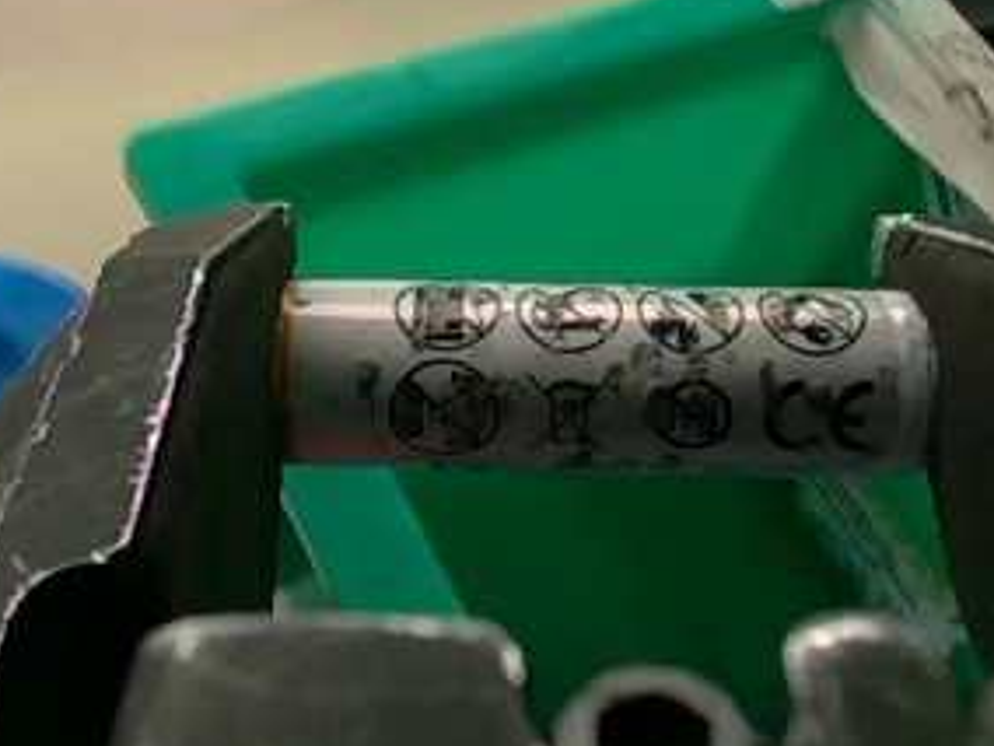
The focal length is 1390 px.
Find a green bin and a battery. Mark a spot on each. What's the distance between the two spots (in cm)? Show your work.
Green bin: at (544, 145), depth: about 19.3 cm
Battery: at (603, 373), depth: about 9.9 cm
Offset across the image: about 2.2 cm
Depth offset = 19.3 - 9.9 = 9.4 cm
Straight-line distance = sqrt(offset across the image^2 + depth offset^2) = sqrt(2.2^2 + 9.4^2) = 9.7 cm
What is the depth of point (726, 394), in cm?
9.9
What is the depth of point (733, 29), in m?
0.207
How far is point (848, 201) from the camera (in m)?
0.210
